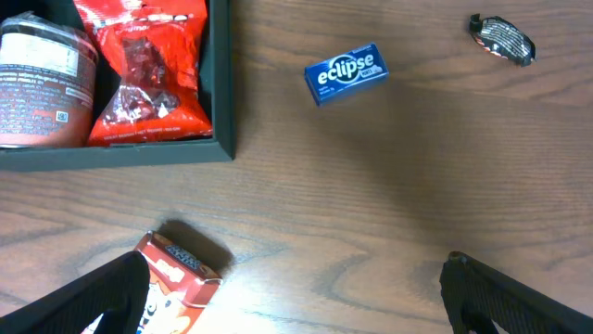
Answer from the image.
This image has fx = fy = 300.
Operator: Is the gripper pointing at the container near <208, 149> tightly enough, meaning within 1.5 inches?
Robot: no
Operator: Before grasping the red snack bag near <145, 32>, what lateral and vertical alignment move is needed? Reply in plain English.
Robot: The gripper is lined up with the red snack bag near <145, 32> once it moves 5.3 inches left and 2.7 inches up.
Operator: how far forward along the gripper's axis is the red snack bag near <145, 32> relative to the finger tips
Reply in plain English.
Robot: Moving straight along its axis, the tool tip reaches the level of the red snack bag near <145, 32> after 8.6 inches.
Operator: Is the container near <208, 149> still farther away than 10 inches along the line the tool tip is pointing?
Robot: no
